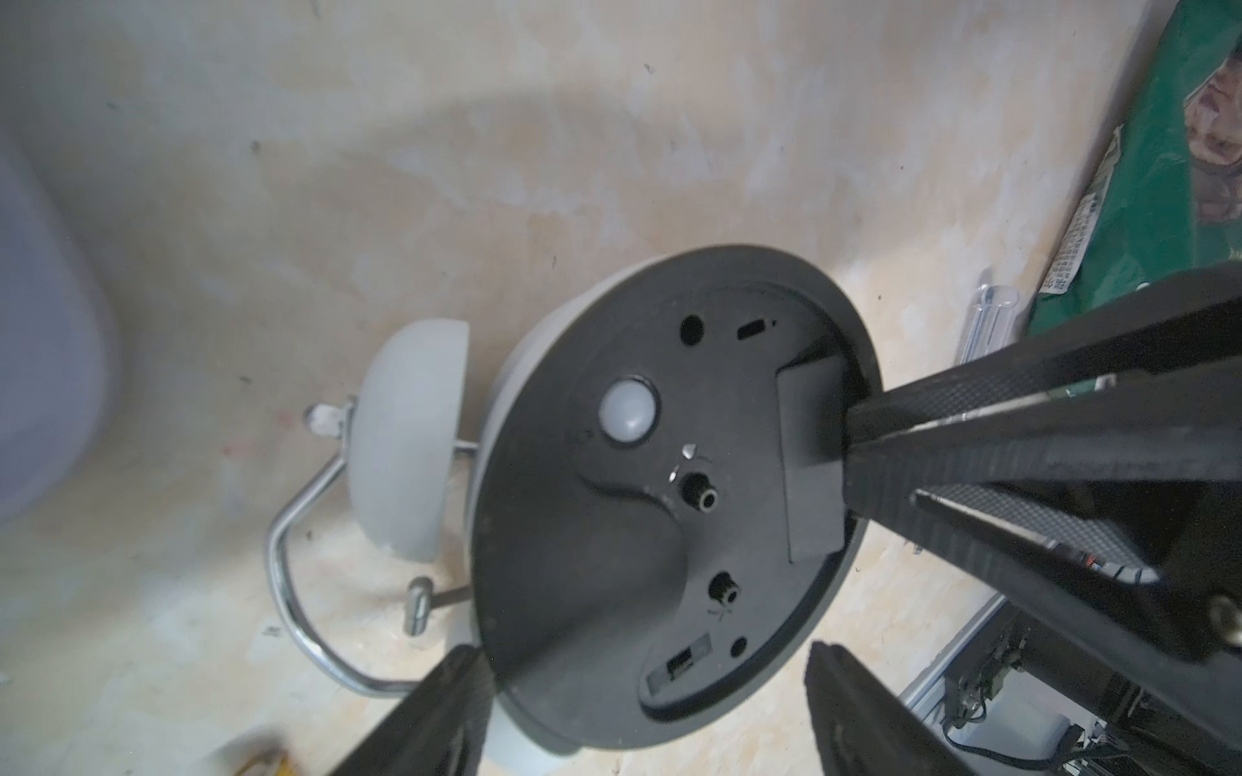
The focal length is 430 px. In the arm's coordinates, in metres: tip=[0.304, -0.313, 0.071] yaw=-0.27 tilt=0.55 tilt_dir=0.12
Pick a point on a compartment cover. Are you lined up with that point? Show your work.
Compartment cover: at (806, 463)
Going straight down, the gripper lands at: (551, 533)
Error right in the picture ≈ 0.042 m
Error up in the picture ≈ 0.036 m
Picture right, in the arm's axes = (cos(yaw), sin(yaw)) = (cos(-0.27), sin(-0.27)) = (0.964, -0.267)
Picture up, in the arm's axes = (-sin(yaw), cos(yaw)) = (0.267, 0.964)
Move = error right × picture right + error up × picture up = 0.042 × (0.964, -0.267) + 0.036 × (0.267, 0.964) = (0.050, 0.023) m
Goal = tip + move = (0.304, -0.313) + (0.050, 0.023) = (0.354, -0.290) m
Length of the move = √(0.050² + 0.023²) = 0.055 m
Lined up (within 0.02 m)? 0.055 ≥ 0.02, so no
